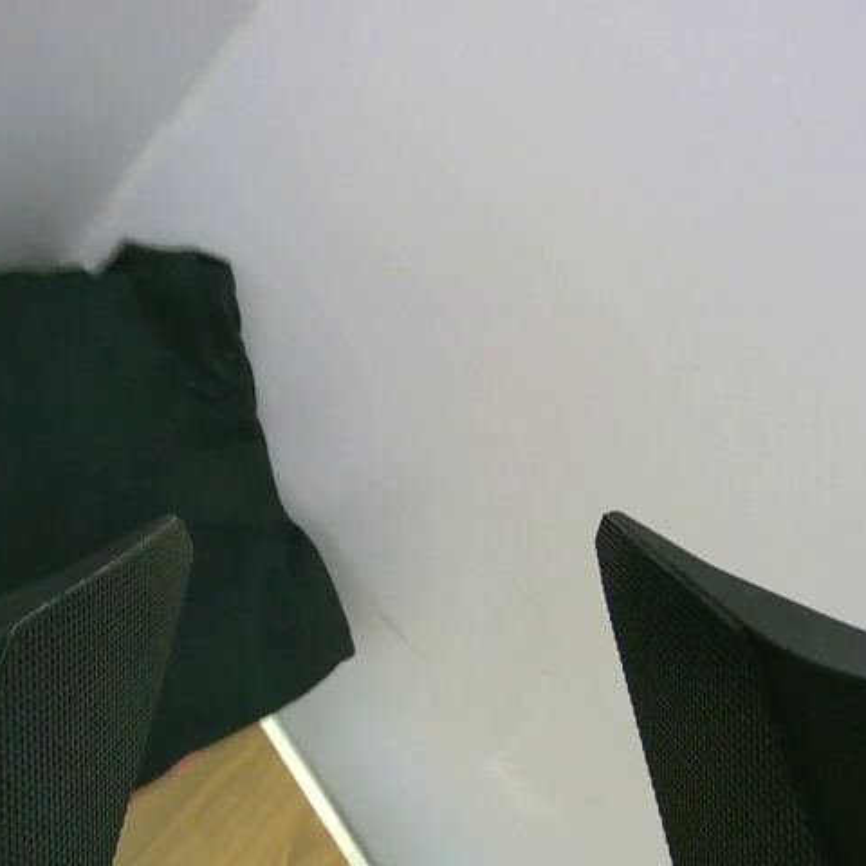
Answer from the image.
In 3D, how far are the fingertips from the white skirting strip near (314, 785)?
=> 29.7 centimetres
